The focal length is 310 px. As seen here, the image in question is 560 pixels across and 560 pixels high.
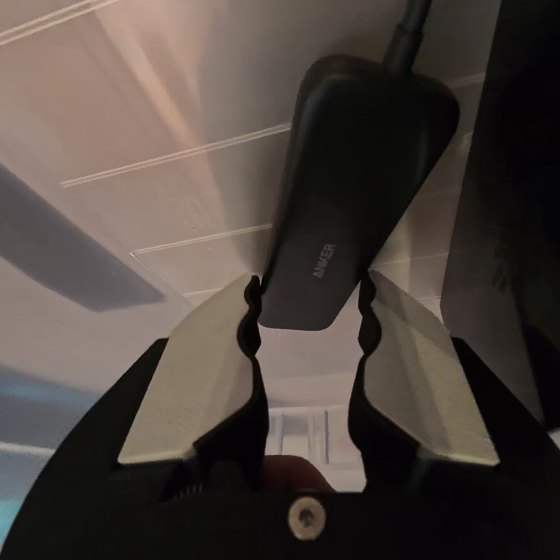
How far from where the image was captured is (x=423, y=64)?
0.250 feet

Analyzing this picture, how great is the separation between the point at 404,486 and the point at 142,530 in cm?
4.5

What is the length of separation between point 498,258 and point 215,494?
8.4 centimetres

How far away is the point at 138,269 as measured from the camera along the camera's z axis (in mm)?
150

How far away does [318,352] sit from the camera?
8.09 inches

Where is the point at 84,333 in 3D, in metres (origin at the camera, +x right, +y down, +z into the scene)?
(-0.122, 0.036, 0.210)

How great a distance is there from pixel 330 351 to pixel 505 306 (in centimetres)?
13.9

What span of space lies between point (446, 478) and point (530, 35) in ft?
0.274

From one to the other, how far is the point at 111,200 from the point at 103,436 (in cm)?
8.2

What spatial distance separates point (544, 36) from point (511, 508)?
3.20 inches

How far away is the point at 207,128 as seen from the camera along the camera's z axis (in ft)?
0.309

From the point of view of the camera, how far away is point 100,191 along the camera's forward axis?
0.378 feet

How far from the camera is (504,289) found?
0.074m

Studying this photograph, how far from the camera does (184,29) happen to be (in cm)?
7.6

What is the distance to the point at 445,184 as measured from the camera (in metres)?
0.102

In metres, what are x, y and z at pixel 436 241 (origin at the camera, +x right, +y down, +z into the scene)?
(0.065, -0.015, 0.123)

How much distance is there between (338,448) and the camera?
140 millimetres

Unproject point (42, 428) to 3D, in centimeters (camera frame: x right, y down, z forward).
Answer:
(-31.6, 20.5, 44.1)
